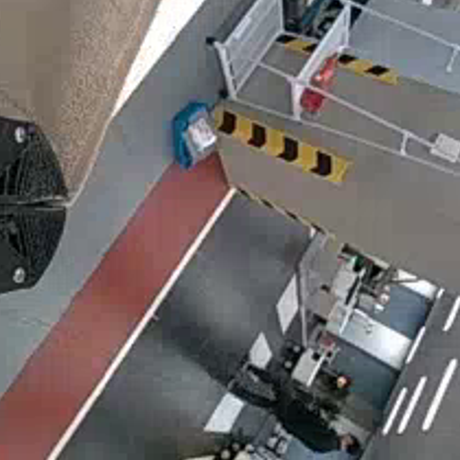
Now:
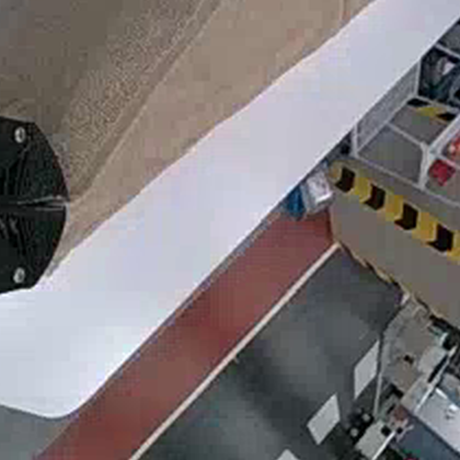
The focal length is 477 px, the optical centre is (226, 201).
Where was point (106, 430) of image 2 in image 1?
[31, 410]
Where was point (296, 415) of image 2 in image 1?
[230, 358]
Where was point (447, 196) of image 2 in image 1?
[321, 123]
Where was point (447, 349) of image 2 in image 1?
[358, 271]
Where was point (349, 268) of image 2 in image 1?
[250, 210]
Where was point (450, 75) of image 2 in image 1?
[312, 8]
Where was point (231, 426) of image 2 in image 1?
[165, 381]
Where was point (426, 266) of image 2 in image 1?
[313, 192]
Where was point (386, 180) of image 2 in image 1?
[265, 117]
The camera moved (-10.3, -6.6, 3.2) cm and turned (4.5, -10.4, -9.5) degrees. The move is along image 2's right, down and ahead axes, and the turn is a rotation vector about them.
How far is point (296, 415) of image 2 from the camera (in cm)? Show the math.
Same point in image 1: (230, 358)
Lens distortion: small
With the camera's turn undone = (230, 358) rotated by (-4.5, 10.4, 9.5) degrees = (288, 409)
Shift in x = 288 - 296 = -8 px, too small to triangulate
Depth by eye ≈ 533.6 cm
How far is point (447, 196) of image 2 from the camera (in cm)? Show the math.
Same point in image 1: (321, 123)
Lens distortion: small
With the camera's turn undone = (321, 123) rotated by (-4.5, 10.4, 9.5) degrees = (423, 183)
Shift in x = 423 - 447 = -24 px
Pixels from centre = 423 - 226 = 197 px
Depth = (focal length × move right - pixels from centre × move ahead) / shift = (477 × (-10.3) - 197 × 3.2) / (-24) = (-4913.1 - 630.4) / (-24) = -5543.5 / (-24) = 231.0 cm
